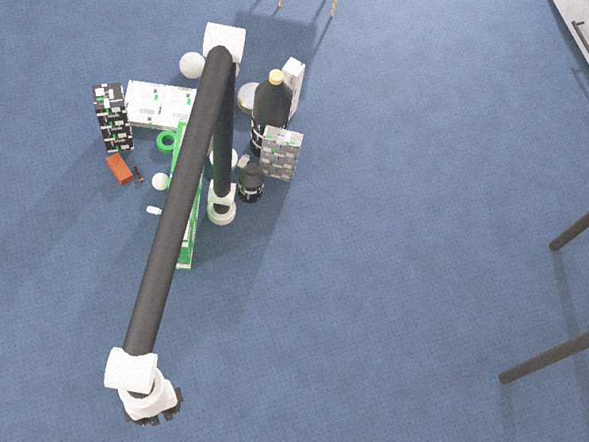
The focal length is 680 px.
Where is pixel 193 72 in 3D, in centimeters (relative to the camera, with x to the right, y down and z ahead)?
(-26.5, -39.0, 178.2)

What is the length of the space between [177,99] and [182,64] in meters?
0.093

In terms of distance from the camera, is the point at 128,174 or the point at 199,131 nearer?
the point at 199,131

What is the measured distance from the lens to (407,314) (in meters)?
1.634

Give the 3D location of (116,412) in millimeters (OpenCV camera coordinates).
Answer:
(-386, 415, 1475)

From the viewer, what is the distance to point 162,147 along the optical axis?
5.635 feet

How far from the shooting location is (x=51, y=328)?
1529 millimetres

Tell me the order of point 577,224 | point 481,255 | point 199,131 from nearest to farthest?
point 199,131
point 577,224
point 481,255

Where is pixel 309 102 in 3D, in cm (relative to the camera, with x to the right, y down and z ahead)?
(4.1, -32.0, 184.0)

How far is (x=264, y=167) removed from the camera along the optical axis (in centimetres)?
169.8

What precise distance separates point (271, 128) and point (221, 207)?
0.719 feet

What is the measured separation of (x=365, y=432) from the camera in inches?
59.68

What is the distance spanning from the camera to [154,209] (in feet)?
5.450

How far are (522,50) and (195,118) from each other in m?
1.329

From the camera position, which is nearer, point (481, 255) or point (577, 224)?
point (577, 224)

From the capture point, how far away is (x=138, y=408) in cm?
95.3

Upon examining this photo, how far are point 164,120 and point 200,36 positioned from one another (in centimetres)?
30.1

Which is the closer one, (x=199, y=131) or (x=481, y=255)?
(x=199, y=131)

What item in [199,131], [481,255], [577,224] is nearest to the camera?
[199,131]

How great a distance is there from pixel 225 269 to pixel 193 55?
57.9cm

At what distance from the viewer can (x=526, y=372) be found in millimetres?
1469

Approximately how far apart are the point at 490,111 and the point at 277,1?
2.238ft

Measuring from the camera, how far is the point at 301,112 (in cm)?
182.5
